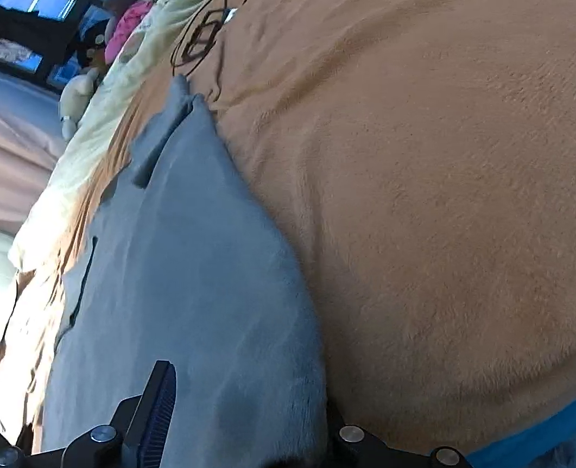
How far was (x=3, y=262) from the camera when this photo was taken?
1.381 metres

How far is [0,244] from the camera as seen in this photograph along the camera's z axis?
4.662 ft

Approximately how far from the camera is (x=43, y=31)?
1.306 meters

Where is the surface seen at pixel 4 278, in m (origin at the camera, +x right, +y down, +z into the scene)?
(-1.431, 0.178, 1.315)

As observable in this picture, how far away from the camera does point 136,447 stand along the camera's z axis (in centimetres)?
6.3

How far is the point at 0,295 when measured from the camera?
1225 mm

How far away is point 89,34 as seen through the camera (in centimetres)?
153.8

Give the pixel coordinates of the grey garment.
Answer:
(186, 299)

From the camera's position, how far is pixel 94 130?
108.6cm

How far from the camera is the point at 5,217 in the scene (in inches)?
56.95
